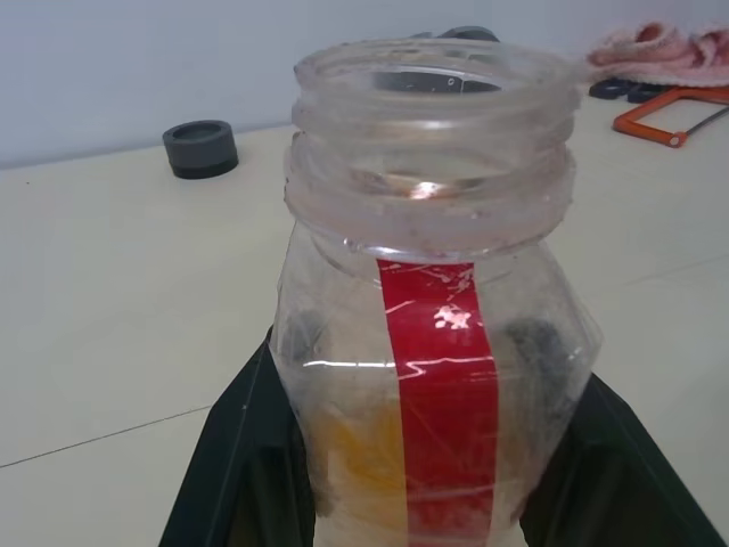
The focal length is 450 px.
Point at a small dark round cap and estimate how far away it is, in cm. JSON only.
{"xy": [201, 147], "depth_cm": 39.3}
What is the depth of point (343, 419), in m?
0.062
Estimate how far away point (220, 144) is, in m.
0.400
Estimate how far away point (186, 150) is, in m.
0.393
